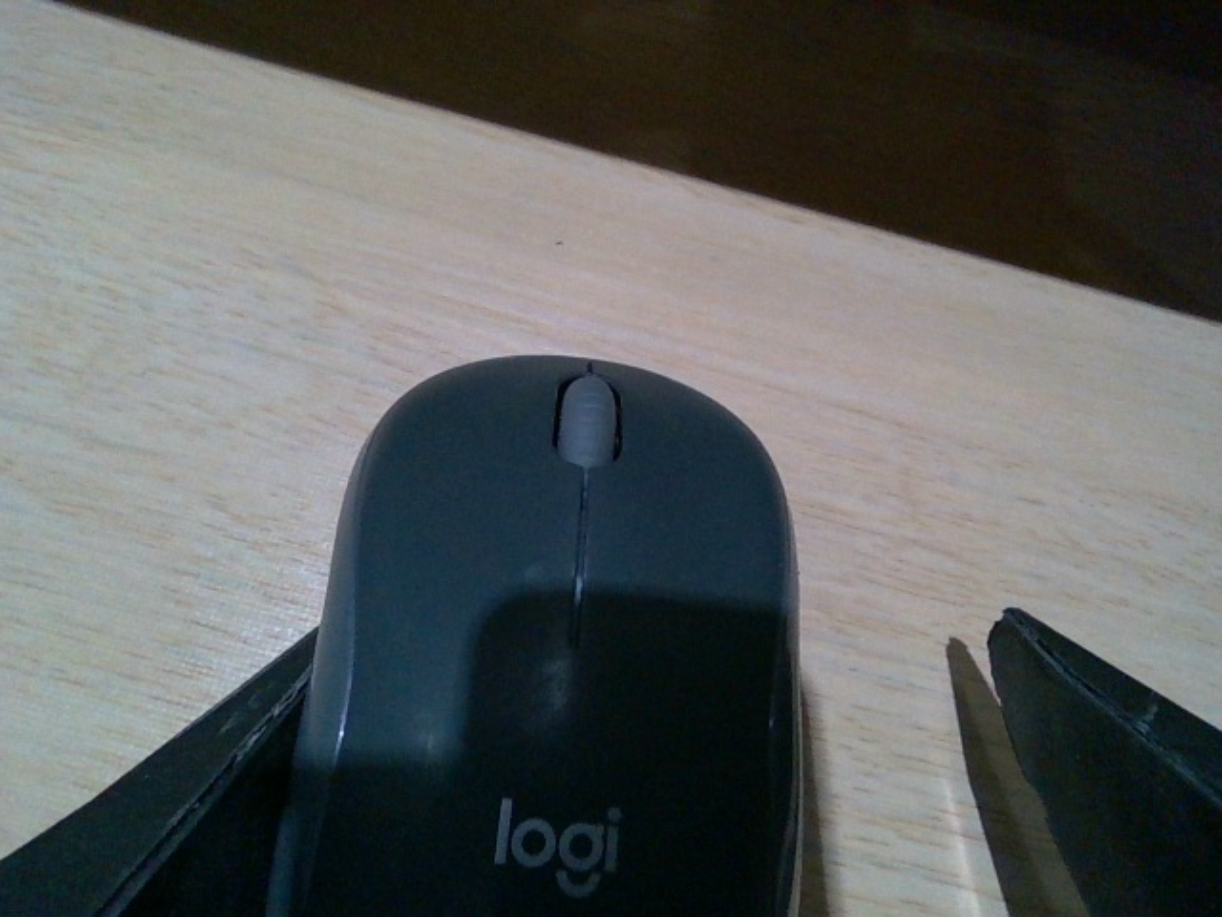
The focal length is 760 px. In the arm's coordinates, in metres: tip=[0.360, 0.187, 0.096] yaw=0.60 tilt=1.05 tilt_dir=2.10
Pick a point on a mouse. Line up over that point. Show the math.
Mouse: at (562, 574)
Going straight down, the gripper lands at: (671, 638)
Error right in the image ≈ -0.016 m
Error up in the image ≈ -0.001 m
Image right, in the arm's axes = (cos(yaw), sin(yaw)) = (cos(0.60), sin(0.60)) = (0.825, 0.565)
Image up, in the arm's axes = (-sin(yaw), cos(yaw)) = (-0.565, 0.825)
Move = error right × image right + error up × image up = -0.016 × (0.825, 0.565) + (-0.001) × (-0.565, 0.825) = (-0.013, -0.010) m
Target = tip + move = (0.360, 0.187) + (-0.013, -0.010) = (0.347, 0.177) m
Length of the move = √((-0.013)² + (-0.010)²) = 0.016 m
Lined up to begin with (within 0.02 m)? 0.016 < 0.02, so yes
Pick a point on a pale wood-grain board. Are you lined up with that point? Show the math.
Pale wood-grain board: at (191, 383)
Going straight down, the gripper lands at: (671, 638)
Error right in the image ≈ -0.074 m
Error up in the image ≈ 0.039 m
Image right, in the arm's axes = (cos(yaw), sin(yaw)) = (cos(0.60), sin(0.60)) = (0.825, 0.565)
Image up, in the arm's axes = (-sin(yaw), cos(yaw)) = (-0.565, 0.825)
Move = error right × image right + error up × image up = -0.074 × (0.825, 0.565) + 0.039 × (-0.565, 0.825) = (-0.083, -0.010) m
Target = tip + move = (0.360, 0.187) + (-0.083, -0.010) = (0.277, 0.177) m
Length of the move = √((-0.083)² + (-0.010)²) = 0.084 m
Lined up (within 0.02 m)? 0.084 ≥ 0.02, so no
